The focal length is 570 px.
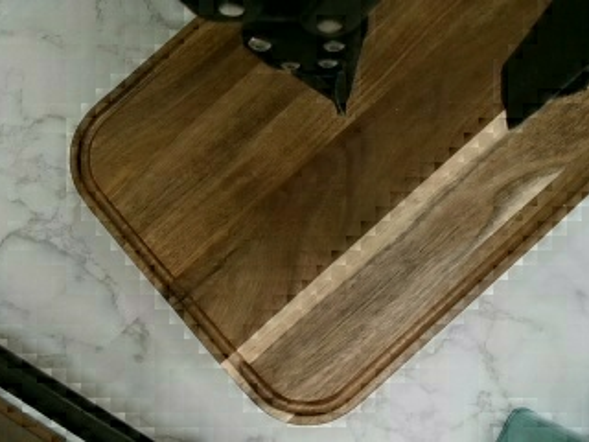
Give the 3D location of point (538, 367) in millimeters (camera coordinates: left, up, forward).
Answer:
(-182, -109, 419)

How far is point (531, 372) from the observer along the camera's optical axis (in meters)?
0.419

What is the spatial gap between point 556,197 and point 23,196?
1.377 ft

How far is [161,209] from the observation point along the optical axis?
0.448m

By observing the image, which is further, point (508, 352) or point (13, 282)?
point (13, 282)

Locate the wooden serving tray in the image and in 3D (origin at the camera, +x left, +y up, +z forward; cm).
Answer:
(324, 229), at (-2.3, -0.6, 43.3)

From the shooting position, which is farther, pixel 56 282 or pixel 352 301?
pixel 56 282

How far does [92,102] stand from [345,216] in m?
0.226

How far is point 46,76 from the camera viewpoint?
18.74 inches

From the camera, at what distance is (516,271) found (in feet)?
1.401

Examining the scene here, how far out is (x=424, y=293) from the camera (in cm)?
42.1

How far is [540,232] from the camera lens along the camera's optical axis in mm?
426

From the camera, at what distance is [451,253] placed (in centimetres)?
42.3

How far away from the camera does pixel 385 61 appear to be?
44.9 centimetres

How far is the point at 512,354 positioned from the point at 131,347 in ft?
0.954

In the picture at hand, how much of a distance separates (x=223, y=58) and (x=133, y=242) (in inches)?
6.44

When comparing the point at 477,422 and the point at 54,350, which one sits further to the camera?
the point at 54,350

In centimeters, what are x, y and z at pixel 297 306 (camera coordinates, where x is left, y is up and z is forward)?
(-0.2, -6.4, 42.7)
